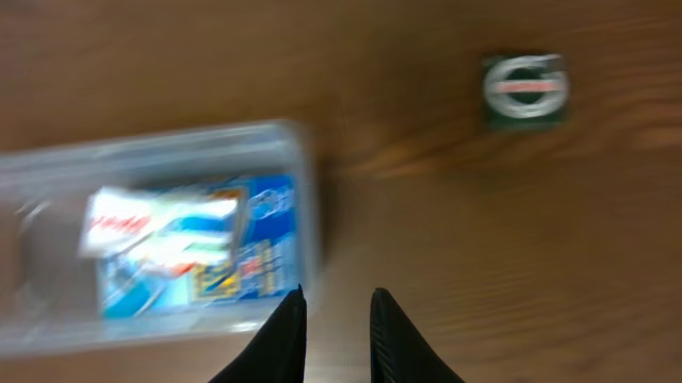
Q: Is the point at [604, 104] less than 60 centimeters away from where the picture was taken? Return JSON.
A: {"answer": true}
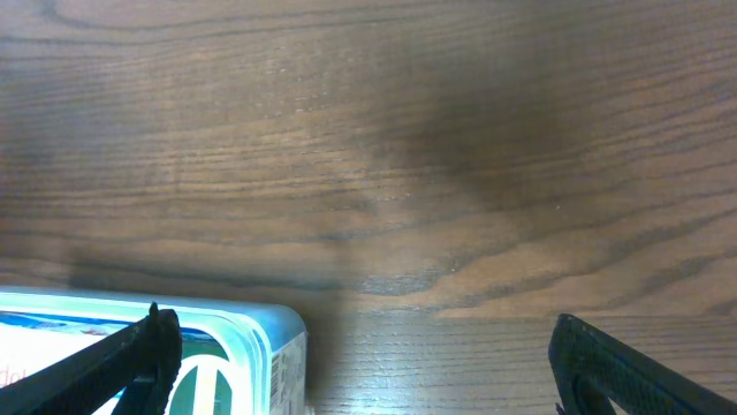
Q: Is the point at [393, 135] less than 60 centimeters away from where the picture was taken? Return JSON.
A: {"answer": true}
